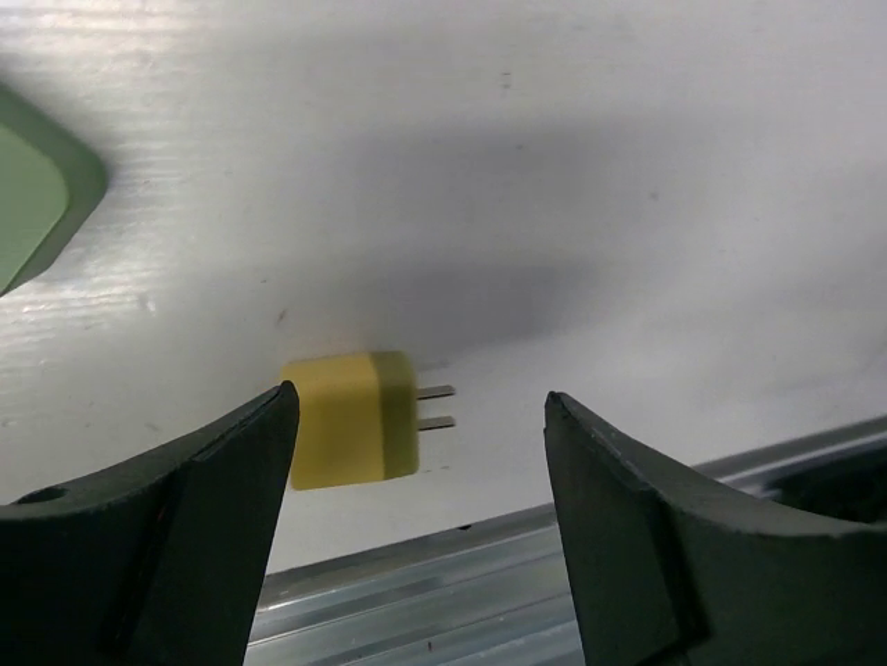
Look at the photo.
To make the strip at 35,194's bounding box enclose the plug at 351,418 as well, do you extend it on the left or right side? Right.
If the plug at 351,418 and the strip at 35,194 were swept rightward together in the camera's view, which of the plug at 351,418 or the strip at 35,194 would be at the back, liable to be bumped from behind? The strip.
